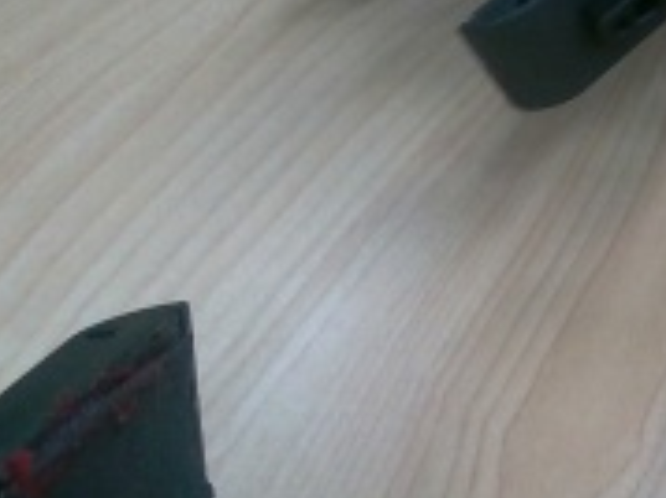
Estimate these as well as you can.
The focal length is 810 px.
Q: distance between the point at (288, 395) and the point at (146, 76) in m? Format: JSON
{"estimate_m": 0.102}
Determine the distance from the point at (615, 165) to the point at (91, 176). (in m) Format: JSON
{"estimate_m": 0.119}
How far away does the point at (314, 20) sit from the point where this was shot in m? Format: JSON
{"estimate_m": 0.228}
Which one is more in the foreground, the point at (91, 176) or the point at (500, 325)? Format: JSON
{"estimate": "point at (500, 325)"}
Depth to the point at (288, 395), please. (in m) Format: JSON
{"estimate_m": 0.148}
